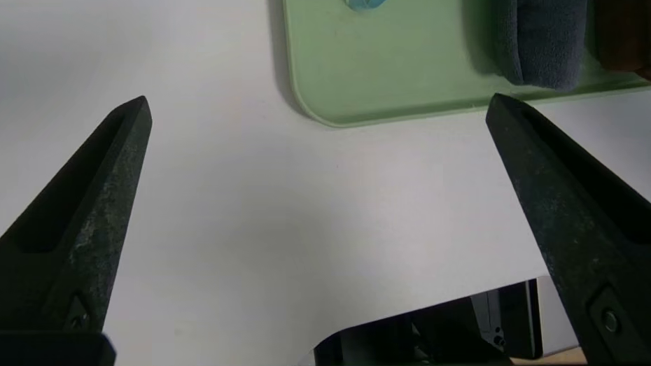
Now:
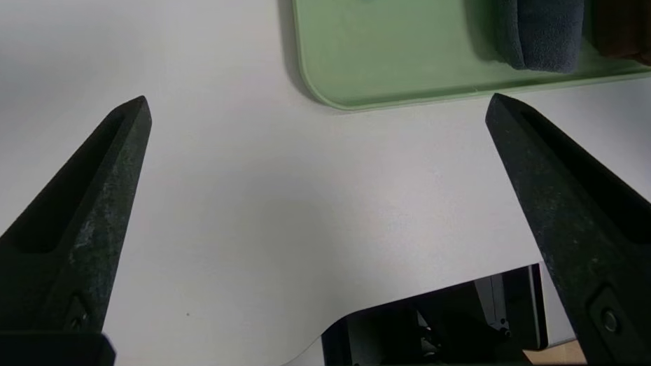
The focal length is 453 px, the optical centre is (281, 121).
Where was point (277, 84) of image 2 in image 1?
[268, 99]
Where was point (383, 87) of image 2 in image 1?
[377, 102]
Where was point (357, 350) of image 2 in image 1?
[350, 359]
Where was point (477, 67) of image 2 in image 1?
[474, 81]
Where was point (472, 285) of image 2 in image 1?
[469, 301]
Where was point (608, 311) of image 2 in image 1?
on the gripper
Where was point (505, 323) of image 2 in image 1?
[499, 332]
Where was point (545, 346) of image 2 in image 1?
[540, 355]
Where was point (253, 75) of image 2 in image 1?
[243, 90]
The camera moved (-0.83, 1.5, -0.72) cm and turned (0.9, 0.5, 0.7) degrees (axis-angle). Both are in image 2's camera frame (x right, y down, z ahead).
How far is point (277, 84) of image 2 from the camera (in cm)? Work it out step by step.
Match in image 1: (268, 99)
Lens distortion: small
Without the rotation = (268, 99) rotated by (-0.9, -0.5, -0.7) degrees = (264, 106)
Parallax in y = 106 - 84 = 22 px
Pixels from centre = 106 - 121 = -15 px
Depth = (focal length · move down - pixels from centre · move ahead) / parallax = (453 · 1.5 - (-15) · (-0.72)) / 22 = (679.5 - 10.8) / 22 = 668.7 / 22 = 30.4 cm
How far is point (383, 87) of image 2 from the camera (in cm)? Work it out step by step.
Match in image 1: (377, 102)
Lens distortion: small
Without the rotation = (377, 102) rotated by (-0.9, -0.5, -0.7) degrees = (373, 108)
Parallax in y = 108 - 87 = 21 px
Pixels from centre = 108 - 121 = -13 px
Depth = (focal length · move down - pixels from centre · move ahead) / parallax = (453 · 1.5 - (-13) · (-0.72)) / 21 = (679.5 - 9.36) / 21 = 670.14 / 21 = 31.9 cm
